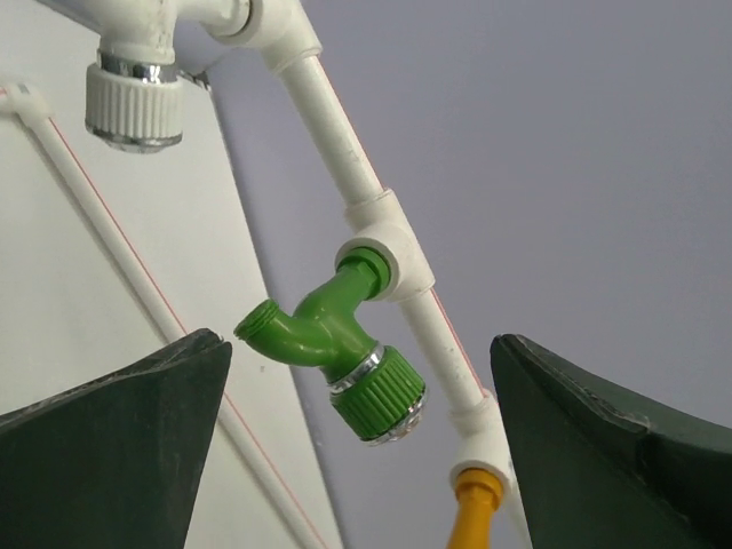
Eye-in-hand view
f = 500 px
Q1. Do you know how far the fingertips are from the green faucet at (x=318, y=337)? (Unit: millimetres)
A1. 52

